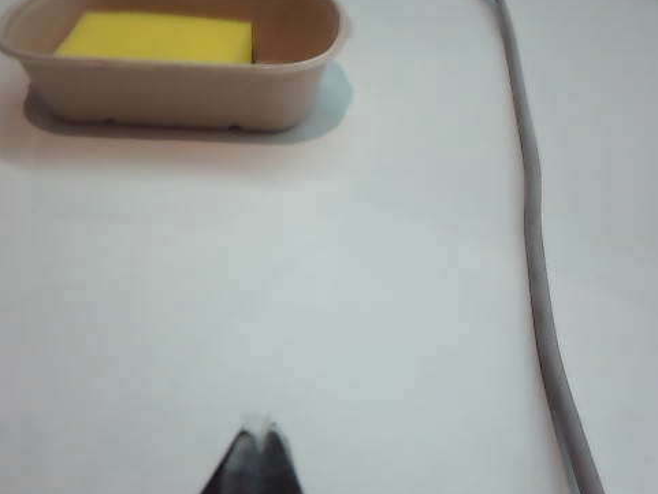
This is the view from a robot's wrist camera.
* **gripper tip distance to the rectangular bright yellow cleaning sponge:** 12.6 in
